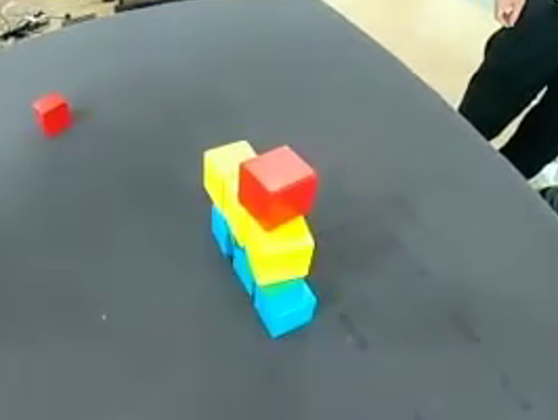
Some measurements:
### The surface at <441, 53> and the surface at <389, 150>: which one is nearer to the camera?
surface at <389, 150>

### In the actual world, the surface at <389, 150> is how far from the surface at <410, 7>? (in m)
2.902

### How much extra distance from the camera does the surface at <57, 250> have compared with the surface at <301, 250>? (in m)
0.088

